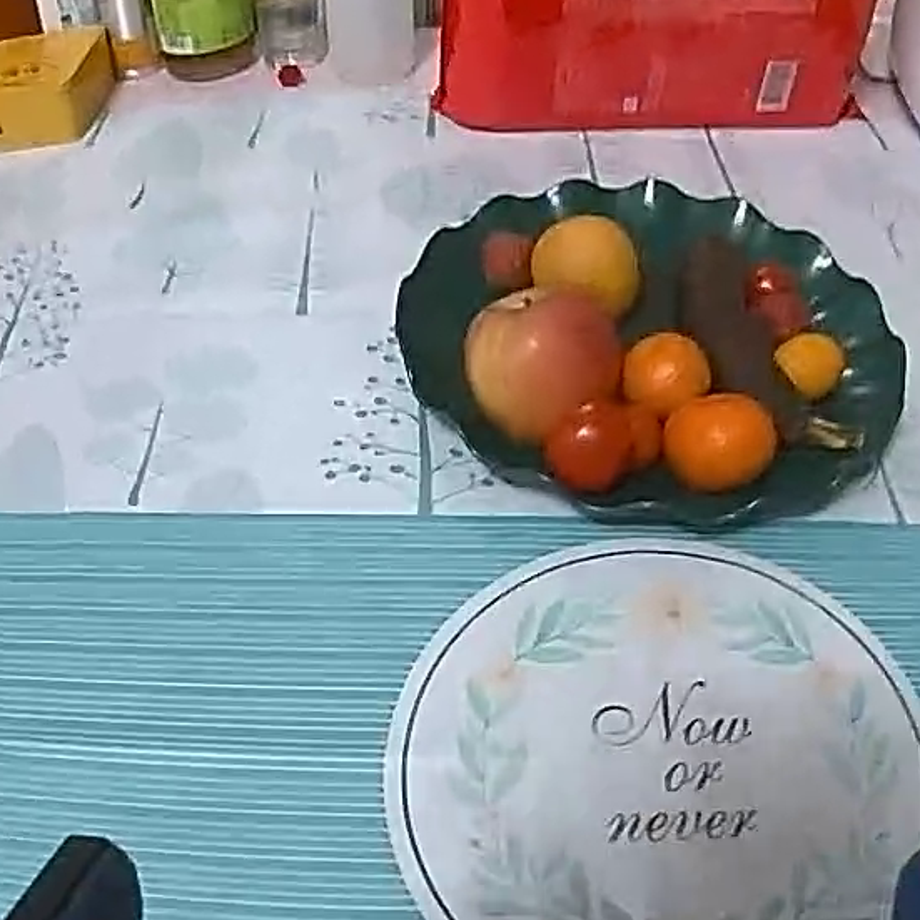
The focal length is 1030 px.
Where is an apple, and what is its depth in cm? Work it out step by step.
Position in the image: (543, 349)
Edge pixels: (476, 399), (604, 314)
Size in the image = √((604 - 476)² + (399 - 314)²) = 154 px
Physical size ≈ 6.4 cm
Distance = focal length · physical size / size in the image = 1030 · 6.4 / 154 = 42.8 cm
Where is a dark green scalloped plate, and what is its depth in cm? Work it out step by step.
Position in the image: (441, 298)
Edge pixels: (398, 295), (901, 415)
Size in the image = √((901 - 398)² + (415 - 295)²) = 517 px
Physical size ≈ 24.0 cm
Distance = focal length · physical size / size in the image = 1030 · 24.0 / 517 = 47.8 cm
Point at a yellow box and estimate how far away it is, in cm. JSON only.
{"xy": [14, 94], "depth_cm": 58.5}
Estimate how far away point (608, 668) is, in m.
0.38
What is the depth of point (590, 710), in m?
0.37
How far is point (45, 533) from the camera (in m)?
0.41
